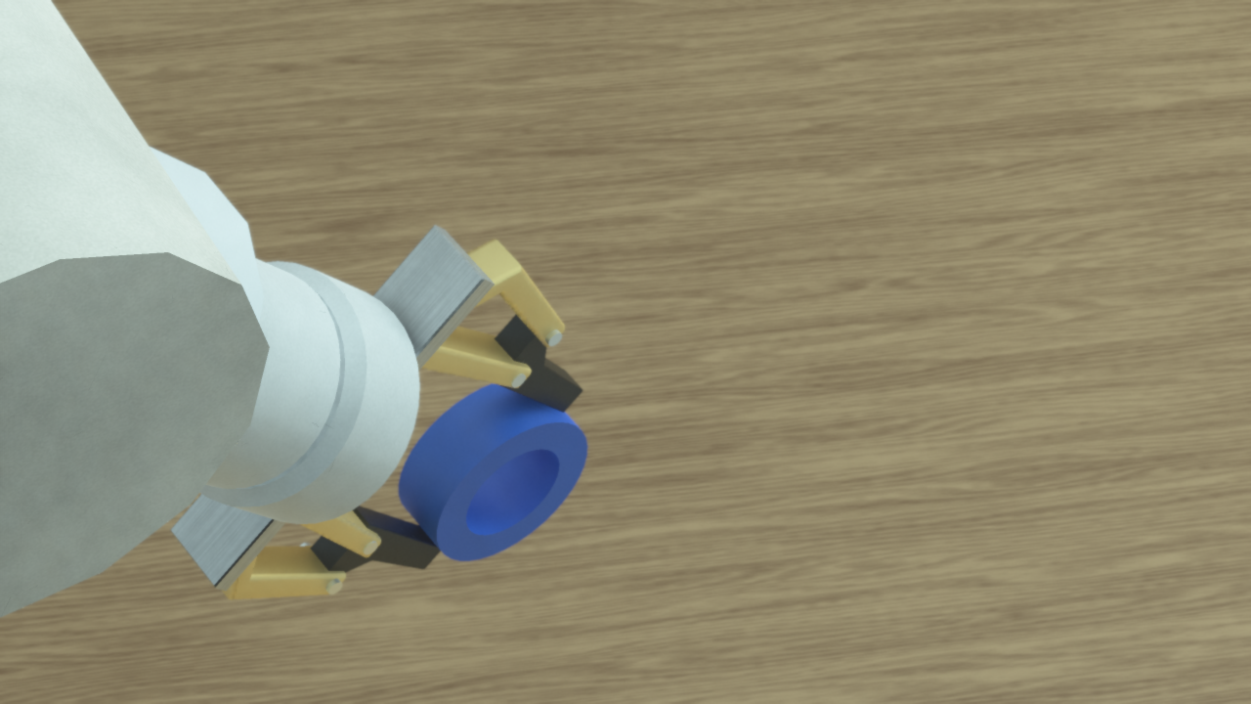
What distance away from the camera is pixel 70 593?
78.52 inches

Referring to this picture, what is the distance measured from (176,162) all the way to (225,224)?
2.0 centimetres

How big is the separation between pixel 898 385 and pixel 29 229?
1.627m

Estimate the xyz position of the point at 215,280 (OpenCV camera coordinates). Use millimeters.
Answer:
(-81, -14, 586)

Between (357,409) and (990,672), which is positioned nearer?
(357,409)

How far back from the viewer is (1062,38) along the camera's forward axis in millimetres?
2388

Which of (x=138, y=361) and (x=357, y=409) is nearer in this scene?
(x=138, y=361)

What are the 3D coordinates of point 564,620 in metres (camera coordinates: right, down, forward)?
(-0.041, 0.182, 2.010)

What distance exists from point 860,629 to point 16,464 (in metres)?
1.465

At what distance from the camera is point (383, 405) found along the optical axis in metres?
0.726

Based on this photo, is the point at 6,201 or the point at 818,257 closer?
the point at 6,201

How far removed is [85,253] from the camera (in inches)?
22.06

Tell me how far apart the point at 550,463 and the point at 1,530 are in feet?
0.835

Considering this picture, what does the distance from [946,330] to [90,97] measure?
1622 millimetres

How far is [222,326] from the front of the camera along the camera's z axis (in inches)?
23.56

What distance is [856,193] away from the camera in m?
2.269

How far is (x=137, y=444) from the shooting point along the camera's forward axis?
612 millimetres

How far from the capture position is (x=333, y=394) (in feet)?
2.340

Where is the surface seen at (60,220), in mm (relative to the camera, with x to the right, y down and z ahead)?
(-108, -25, 564)

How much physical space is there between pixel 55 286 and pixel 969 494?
158.3 centimetres

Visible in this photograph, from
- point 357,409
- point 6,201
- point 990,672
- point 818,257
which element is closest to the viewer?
point 6,201

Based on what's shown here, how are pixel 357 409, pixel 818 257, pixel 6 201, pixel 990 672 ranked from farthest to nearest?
pixel 818 257 → pixel 990 672 → pixel 357 409 → pixel 6 201

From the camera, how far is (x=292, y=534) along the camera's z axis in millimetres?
2037
